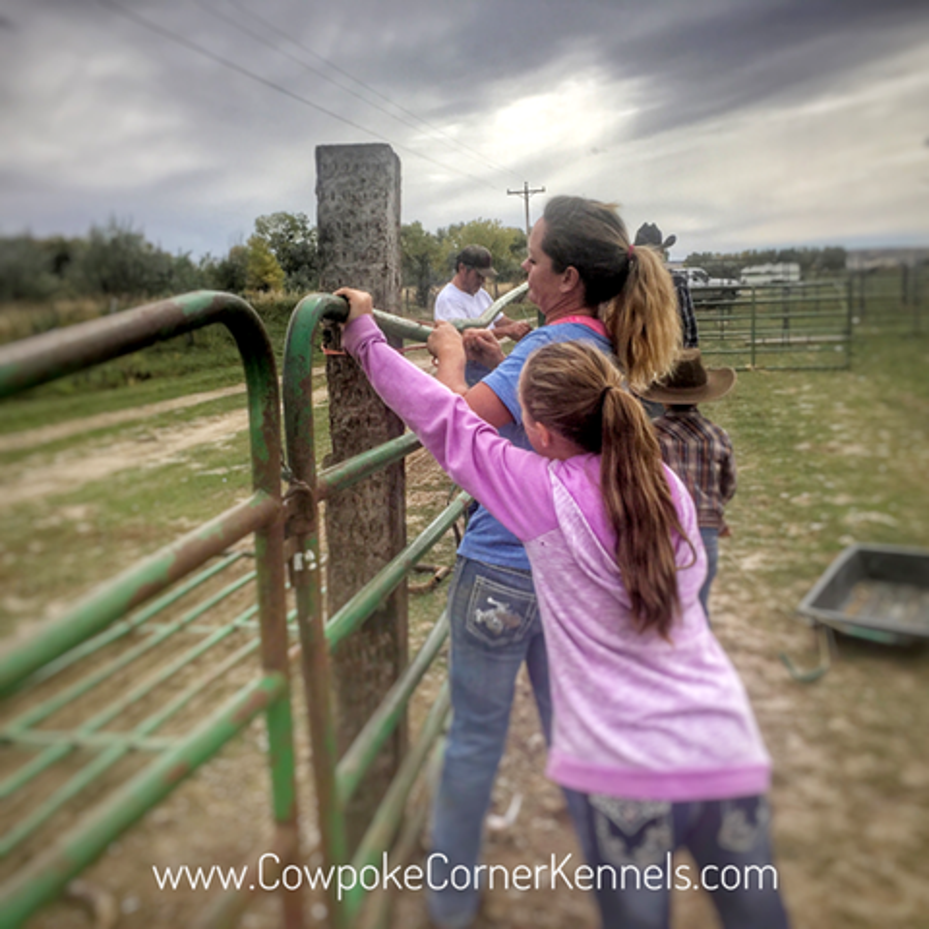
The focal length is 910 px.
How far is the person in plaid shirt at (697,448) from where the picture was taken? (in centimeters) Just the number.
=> 279.2
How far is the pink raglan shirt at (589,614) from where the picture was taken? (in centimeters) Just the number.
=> 166.7
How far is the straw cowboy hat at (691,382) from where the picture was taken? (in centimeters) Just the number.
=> 279.9
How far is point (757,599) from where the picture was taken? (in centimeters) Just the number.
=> 389.9
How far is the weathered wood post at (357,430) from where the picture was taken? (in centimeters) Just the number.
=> 216.0
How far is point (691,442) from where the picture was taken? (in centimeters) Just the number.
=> 279.9
